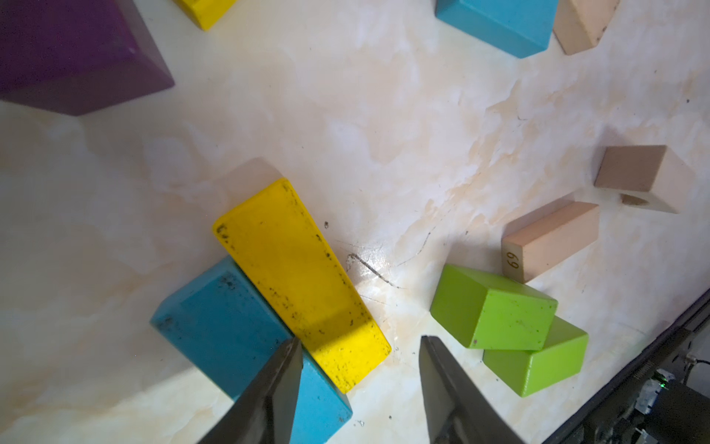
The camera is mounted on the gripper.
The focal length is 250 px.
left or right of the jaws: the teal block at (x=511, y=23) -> right
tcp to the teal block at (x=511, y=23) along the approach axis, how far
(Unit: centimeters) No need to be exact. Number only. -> 7
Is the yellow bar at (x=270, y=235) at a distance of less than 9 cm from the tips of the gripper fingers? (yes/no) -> yes
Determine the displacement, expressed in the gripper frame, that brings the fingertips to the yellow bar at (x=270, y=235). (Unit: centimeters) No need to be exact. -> 3 to the left / 4 up / 1 forward
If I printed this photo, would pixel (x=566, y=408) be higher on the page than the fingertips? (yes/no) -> no
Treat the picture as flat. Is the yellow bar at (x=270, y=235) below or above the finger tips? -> above
